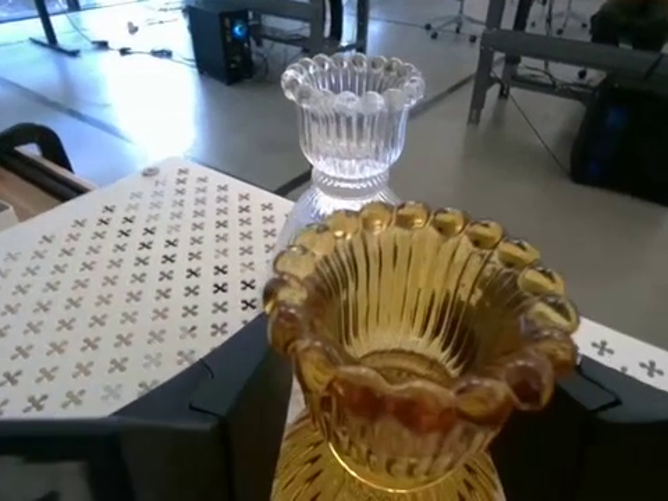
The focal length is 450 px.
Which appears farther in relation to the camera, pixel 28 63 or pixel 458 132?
pixel 28 63

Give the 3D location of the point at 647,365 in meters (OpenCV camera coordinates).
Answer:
(0.109, 0.040, 0.154)

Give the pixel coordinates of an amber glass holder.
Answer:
(414,347)

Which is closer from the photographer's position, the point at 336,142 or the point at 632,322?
the point at 336,142

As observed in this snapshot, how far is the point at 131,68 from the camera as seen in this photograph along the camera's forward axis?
3.49 m

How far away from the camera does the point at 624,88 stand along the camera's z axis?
1.91 metres

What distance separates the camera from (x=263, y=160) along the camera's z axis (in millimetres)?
2358

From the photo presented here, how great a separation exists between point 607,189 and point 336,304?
8.249 feet

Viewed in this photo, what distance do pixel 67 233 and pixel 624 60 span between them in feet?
8.29

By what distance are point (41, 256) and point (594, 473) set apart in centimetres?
21.5

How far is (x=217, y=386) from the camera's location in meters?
0.07

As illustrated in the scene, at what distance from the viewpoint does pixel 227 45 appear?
3.12 meters

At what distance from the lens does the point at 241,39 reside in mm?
3176

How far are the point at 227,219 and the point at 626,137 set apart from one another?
230.2 centimetres

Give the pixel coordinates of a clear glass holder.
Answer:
(351, 118)

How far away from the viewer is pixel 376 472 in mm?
73

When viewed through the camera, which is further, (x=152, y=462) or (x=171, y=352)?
(x=171, y=352)

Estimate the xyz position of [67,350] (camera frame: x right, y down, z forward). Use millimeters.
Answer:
(-93, 35, 158)

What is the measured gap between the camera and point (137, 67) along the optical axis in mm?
3523
